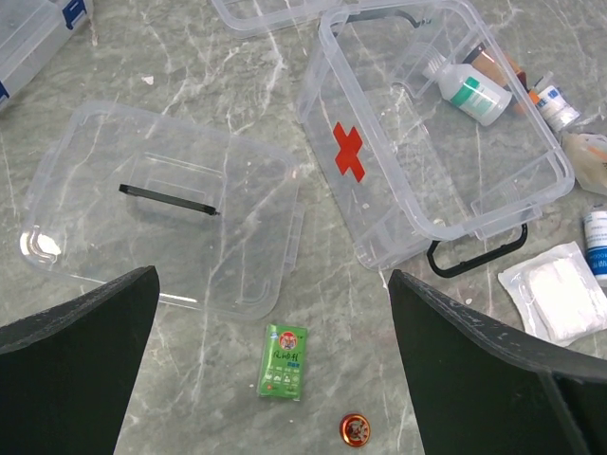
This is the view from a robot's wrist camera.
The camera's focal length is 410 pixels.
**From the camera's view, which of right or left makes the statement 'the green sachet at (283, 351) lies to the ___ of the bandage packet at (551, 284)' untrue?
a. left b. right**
b

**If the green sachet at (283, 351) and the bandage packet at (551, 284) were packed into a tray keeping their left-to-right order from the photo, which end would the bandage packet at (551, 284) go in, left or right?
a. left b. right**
b

